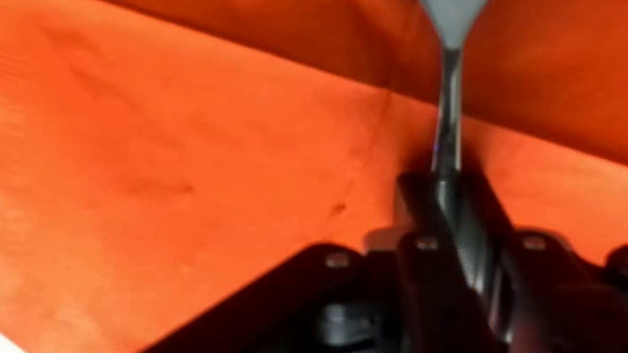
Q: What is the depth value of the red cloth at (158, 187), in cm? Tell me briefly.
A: 17.3 cm.
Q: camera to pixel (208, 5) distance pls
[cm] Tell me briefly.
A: Somewhere near 15.4 cm.
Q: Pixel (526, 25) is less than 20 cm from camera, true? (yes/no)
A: Yes
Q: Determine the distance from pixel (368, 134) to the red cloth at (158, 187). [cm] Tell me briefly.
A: Roughly 5.8 cm in a straight line.
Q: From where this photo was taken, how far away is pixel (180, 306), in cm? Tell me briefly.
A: Depth: 18.7 cm.
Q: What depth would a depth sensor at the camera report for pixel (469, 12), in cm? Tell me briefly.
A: Estimated at 14.7 cm.
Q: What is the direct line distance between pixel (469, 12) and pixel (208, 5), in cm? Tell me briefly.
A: Roughly 6.2 cm.
